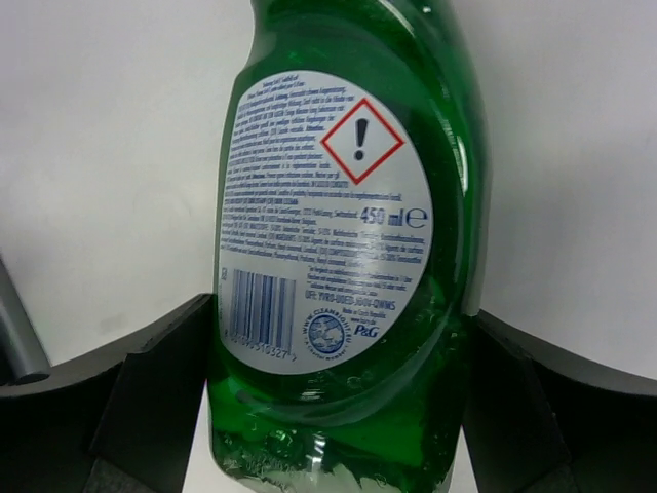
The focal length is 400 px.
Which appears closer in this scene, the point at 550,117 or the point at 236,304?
the point at 236,304

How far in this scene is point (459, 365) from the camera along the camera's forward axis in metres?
0.099

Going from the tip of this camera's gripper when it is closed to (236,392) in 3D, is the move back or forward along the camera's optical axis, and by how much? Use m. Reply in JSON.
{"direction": "back", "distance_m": 0.042}

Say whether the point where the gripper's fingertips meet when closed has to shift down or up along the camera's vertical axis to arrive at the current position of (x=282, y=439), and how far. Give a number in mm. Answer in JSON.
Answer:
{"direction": "down", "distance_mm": 27}

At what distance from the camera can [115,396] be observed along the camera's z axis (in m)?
0.079

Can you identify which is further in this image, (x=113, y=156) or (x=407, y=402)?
(x=113, y=156)

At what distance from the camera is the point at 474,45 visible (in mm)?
139

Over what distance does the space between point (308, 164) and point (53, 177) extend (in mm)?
145

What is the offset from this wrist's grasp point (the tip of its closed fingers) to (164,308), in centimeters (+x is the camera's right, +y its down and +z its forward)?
(-7.2, 0.6, 2.7)

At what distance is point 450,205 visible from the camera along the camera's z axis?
0.093 meters

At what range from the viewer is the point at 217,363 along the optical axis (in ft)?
0.374

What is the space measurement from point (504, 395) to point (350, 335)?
0.039 metres

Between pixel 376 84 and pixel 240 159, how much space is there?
0.134 ft

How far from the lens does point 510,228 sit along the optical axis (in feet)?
0.473

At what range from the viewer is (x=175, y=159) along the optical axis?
16.6cm

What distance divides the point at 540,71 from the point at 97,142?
17.8 centimetres

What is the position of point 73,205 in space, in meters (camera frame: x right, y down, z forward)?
(-0.117, -0.020, 0.180)

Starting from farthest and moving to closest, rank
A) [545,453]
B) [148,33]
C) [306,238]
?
[148,33] > [306,238] > [545,453]

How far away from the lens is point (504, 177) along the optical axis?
0.142 m

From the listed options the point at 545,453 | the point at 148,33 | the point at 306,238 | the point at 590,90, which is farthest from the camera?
the point at 148,33

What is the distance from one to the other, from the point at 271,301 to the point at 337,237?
24 mm

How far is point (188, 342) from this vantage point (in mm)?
119

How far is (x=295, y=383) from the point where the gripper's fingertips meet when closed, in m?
0.052

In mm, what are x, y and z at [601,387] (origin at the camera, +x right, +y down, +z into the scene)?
(43, 22, 64)

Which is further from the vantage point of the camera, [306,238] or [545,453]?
[306,238]

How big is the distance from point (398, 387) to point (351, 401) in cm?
1.2

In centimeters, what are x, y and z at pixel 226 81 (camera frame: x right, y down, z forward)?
(-4.2, -6.7, 15.8)
